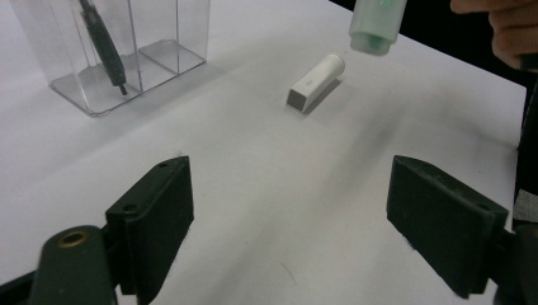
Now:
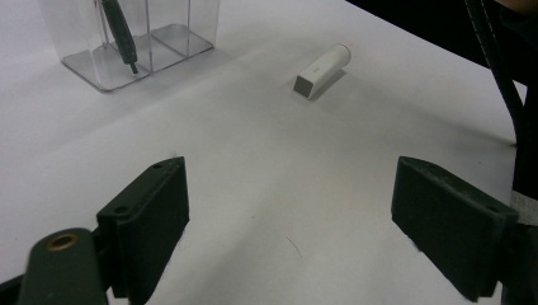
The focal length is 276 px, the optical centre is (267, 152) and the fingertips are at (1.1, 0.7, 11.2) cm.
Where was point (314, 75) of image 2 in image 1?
[307, 88]
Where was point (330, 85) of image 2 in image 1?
[325, 97]
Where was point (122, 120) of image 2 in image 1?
[111, 144]
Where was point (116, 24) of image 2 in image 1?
[101, 44]
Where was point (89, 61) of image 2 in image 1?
[77, 84]
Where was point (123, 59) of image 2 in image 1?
[111, 80]
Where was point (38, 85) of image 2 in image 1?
[26, 112]
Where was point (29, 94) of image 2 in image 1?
[16, 122]
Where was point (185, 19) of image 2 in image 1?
[175, 34]
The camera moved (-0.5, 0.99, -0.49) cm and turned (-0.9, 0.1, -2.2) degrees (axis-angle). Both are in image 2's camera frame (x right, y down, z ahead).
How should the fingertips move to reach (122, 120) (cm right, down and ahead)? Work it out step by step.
Same point in image 1: (111, 144)
Lens distortion: small
Corrected for the turn = (111, 144) rotated by (0.9, -0.1, 2.2) degrees = (111, 134)
Shift in y = 134 − 120 = 14 px
Pixels from centre = 134 − 152 = -18 px
Depth = (focal length × move down − pixels from centre × move ahead) ÷ shift = (276 × 0.99 − (-18) × (-0.49)) ÷ 14 = (273.24 − 8.82) ÷ 14 = 264.42 ÷ 14 = 18.9 cm
Right of the camera = (x − centre x) × depth ÷ focal length = (122 − 267) × 18.9 ÷ 276 = -9.9 cm
Down from the camera = (y − centre y) × depth ÷ focal length = (120 − 152) × 18.9 ÷ 276 = -2.2 cm
From the fingertips = (right, down, depth) − fingertips = (-9.9, -2.2, 18.9) − (1.1, 0.7, 11.2) = (-11.0, -2.9, 7.7) cm
Would the fingertips close on that exact spot? no
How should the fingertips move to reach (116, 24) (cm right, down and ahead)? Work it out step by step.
Same point in image 1: (101, 44)
Lens distortion: small
Corrected for the turn = (101, 44) rotated by (0.9, -0.1, 2.2) degrees = (104, 32)
Shift in x = 104 − 116 = -12 px
Pixels from centre = 104 − 267 = -163 px
Depth = (focal length × move right − pixels from centre × move ahead) ÷ shift = (276 × (-0.5) − (-163) × (-0.49)) ÷ (-12) = (-138 − 79.87) ÷ (-12) = -217.87 ÷ (-12) = 18.2 cm
Right of the camera ≈ -10.1 cm
Down from the camera ≈ -8.5 cm
From the fingertips = (right, down, depth) − fingertips = (-10.1, -8.5, 18.2) − (1.1, 0.7, 11.2) = (-11.2, -9.2, 7.0) cm
Would the fingertips close on that exact spot? no
